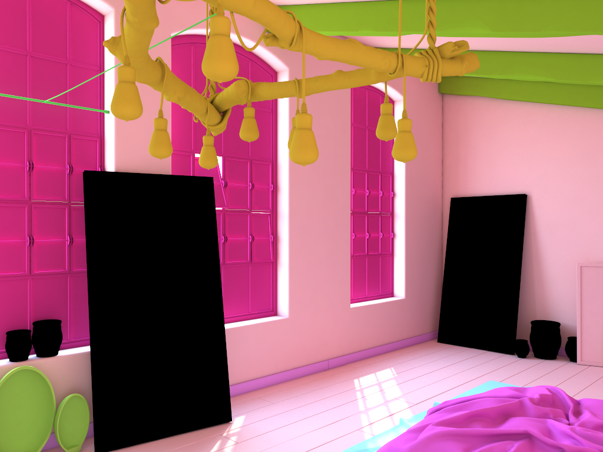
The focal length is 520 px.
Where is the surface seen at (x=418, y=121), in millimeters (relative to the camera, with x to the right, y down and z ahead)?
(1751, -1648, 7785)

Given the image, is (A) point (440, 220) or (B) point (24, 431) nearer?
(B) point (24, 431)

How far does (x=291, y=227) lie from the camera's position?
5.93 meters

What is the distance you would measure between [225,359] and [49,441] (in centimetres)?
150

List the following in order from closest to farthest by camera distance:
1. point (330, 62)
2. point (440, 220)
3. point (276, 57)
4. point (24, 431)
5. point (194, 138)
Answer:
point (24, 431) → point (194, 138) → point (276, 57) → point (330, 62) → point (440, 220)

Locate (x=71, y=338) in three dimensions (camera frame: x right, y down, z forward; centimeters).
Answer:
(-195, 90, 442)

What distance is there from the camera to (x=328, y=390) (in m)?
5.53

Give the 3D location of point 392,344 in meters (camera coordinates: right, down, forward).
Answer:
(1.27, 1.57, 7.29)

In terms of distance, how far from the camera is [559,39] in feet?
15.6

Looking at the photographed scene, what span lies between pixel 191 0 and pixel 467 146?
23.5 ft

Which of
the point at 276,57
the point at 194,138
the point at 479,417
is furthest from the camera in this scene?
the point at 276,57

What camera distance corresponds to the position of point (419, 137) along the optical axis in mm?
7796

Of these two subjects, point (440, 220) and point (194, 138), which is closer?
point (194, 138)

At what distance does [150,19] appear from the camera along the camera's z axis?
66.8 inches

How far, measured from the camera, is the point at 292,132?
255 cm

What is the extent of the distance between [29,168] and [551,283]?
6427mm

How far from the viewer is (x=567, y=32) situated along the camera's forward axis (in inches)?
138

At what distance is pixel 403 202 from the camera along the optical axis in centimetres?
756

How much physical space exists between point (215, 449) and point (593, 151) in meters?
5.86

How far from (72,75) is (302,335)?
11.8 feet

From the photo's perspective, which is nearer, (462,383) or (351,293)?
(462,383)

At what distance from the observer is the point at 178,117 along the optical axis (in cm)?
514

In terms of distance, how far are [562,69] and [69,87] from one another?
4.67 m
